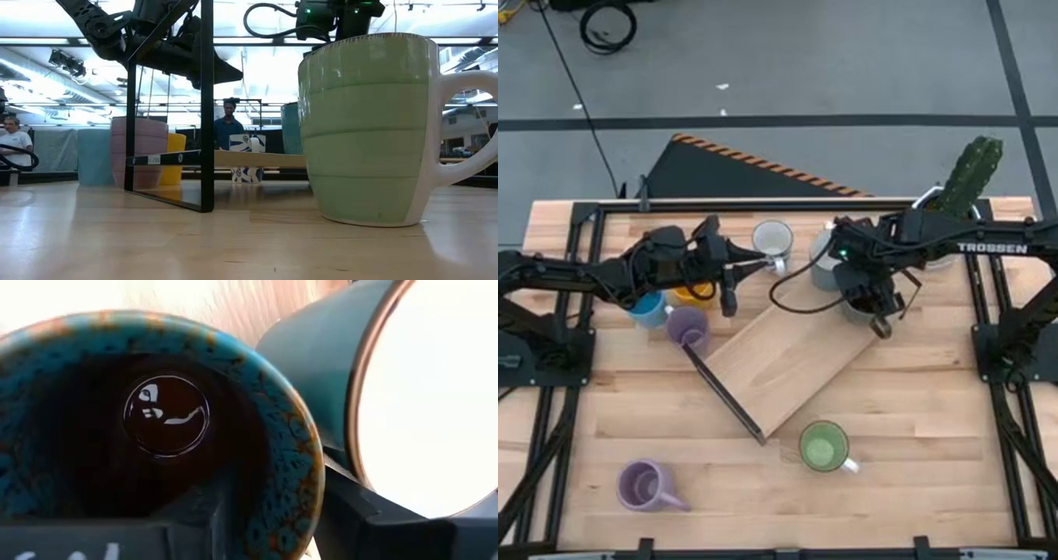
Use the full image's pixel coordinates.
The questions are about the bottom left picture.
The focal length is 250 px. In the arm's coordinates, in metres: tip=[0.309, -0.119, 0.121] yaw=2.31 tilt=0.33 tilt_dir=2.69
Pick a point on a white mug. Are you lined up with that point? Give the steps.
White mug: pixel (436, 396)
Spot straight below the gripper: (271, 464)
Error right in the picture ≈ 0.051 m
Error up in the picture ≈ 0.032 m
Picture right, in the arm's axes = (cos(yaw), sin(yaw)) = (cos(2.31), sin(2.31)) = (-0.674, 0.739)
Picture up, in the arm's axes = (-sin(yaw), cos(yaw)) = (-0.739, -0.674)
Move = error right × picture right + error up × picture up = 0.051 × (-0.674, 0.739) + 0.032 × (-0.739, -0.674) = (-0.058, 0.016) m
New position = tip + move = (0.309, -0.119) + (-0.058, 0.016) = (0.251, -0.103) m
Distance to move = √((-0.058)² + 0.016²) = 0.060 m
Lined up (within 0.02 m)? 0.060 ≥ 0.02, so no
